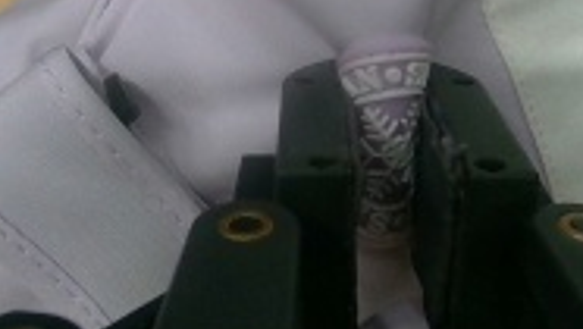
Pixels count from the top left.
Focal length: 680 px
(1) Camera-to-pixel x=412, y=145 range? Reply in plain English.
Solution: The depth at pixel x=412, y=145 is 9.4 centimetres.
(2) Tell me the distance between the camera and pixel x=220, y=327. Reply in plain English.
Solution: In camera coordinates, pixel x=220, y=327 has a depth of 5.6 centimetres.
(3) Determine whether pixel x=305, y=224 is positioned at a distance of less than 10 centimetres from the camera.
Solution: Yes.
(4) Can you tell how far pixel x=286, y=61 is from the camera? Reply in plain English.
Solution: The camera is separated from pixel x=286, y=61 by 10.1 centimetres.
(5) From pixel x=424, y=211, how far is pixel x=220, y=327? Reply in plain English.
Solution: A string stretched from pixel x=424, y=211 to pixel x=220, y=327 would measure 4.0 centimetres.
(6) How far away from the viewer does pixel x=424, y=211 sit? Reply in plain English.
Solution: Pixel x=424, y=211 is at a depth of 8.9 centimetres.
